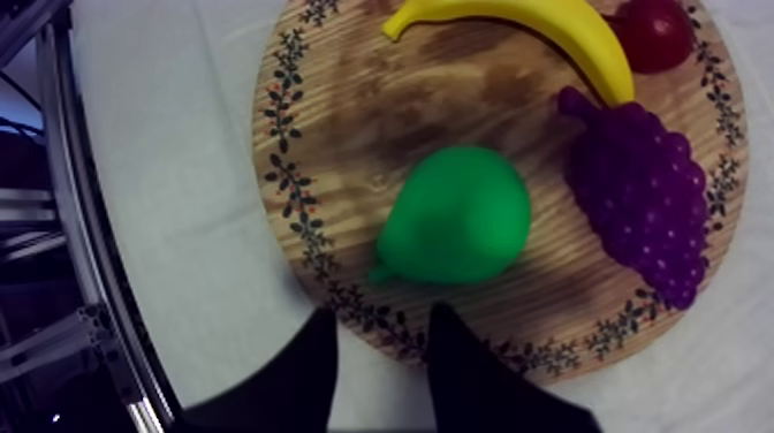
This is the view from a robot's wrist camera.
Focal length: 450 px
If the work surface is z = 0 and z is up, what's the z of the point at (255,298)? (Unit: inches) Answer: about 0.0 inches
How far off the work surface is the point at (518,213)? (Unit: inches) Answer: about 2.1 inches
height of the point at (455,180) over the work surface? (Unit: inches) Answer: about 2.2 inches
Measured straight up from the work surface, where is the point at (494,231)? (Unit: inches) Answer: about 2.2 inches
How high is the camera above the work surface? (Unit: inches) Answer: about 9.8 inches
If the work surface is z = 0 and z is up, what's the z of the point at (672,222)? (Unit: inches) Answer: about 2.0 inches
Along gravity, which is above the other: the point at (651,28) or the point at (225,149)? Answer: the point at (651,28)
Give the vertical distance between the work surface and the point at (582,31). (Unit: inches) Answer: about 1.3 inches
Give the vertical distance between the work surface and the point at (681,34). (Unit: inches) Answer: about 1.5 inches
